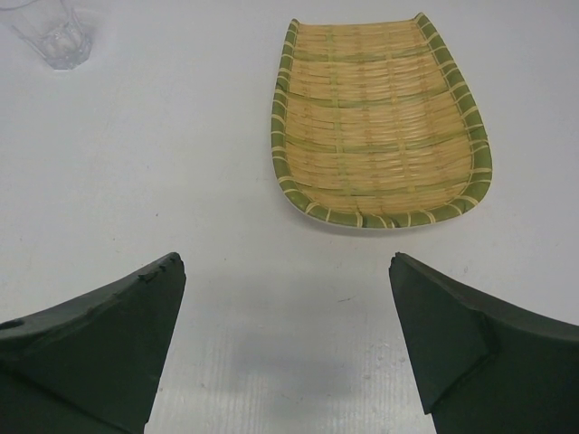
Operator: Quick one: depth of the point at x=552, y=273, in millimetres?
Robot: About 267 millimetres
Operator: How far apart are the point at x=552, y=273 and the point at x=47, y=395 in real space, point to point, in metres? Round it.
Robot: About 0.32 metres
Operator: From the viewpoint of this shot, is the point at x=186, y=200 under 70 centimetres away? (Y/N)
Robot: Y
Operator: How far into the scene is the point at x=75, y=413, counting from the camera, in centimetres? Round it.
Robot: About 8 centimetres
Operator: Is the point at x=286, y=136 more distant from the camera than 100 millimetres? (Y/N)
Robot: Y
